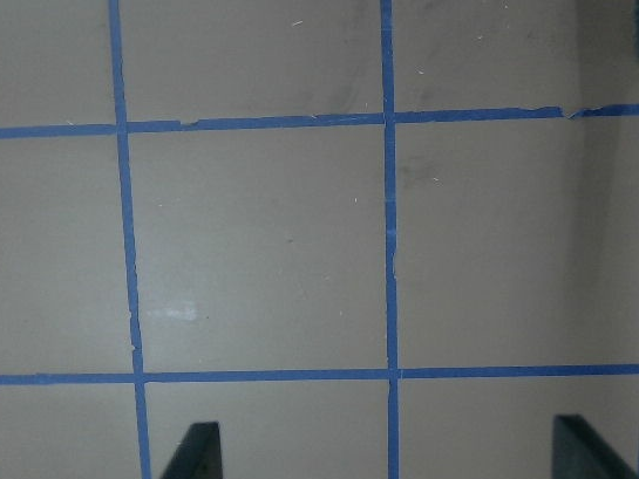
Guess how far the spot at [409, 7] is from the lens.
Around 47.4 cm
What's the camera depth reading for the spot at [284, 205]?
Around 50.5 cm
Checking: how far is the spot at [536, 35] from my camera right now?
Around 46.8 cm
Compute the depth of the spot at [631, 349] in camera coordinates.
Around 49.6 cm
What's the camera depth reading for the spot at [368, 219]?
Around 50.1 cm
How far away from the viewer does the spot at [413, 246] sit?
Around 50.0 cm
